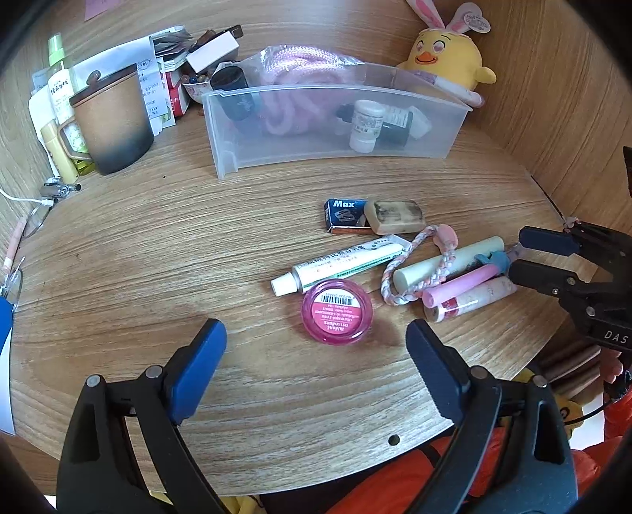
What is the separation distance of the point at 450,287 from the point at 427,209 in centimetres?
8.8

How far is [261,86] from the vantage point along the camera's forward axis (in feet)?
0.452

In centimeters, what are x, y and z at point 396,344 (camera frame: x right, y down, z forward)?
(4.3, 4.8, 11.9)

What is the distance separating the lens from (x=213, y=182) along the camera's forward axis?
0.189 metres

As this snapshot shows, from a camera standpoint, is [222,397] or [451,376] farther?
[222,397]

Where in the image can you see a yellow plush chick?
[446,59]

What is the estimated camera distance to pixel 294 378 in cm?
10.7

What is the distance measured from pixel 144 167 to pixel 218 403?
24.4 cm

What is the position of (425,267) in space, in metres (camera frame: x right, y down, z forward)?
(0.063, 0.007, 0.131)

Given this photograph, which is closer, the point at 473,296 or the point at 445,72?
the point at 473,296

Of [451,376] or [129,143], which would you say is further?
[129,143]

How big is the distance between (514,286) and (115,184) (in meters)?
0.380

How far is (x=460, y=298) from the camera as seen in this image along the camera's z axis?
0.120 m

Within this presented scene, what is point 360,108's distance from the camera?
0.568 feet

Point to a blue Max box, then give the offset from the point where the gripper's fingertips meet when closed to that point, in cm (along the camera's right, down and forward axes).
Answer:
[342,208], offset (1.9, -6.7, 3.5)

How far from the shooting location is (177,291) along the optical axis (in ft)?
0.422

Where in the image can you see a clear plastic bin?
[442,138]

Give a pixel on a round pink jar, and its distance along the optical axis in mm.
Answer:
(336,311), 117 mm

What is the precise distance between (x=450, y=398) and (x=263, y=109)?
20.0 cm

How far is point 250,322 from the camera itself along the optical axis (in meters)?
0.123

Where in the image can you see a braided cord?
(418,261)

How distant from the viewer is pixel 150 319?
0.380 ft

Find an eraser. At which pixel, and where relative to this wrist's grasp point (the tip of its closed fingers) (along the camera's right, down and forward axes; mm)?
[395, 216], offset (52, -60, 20)
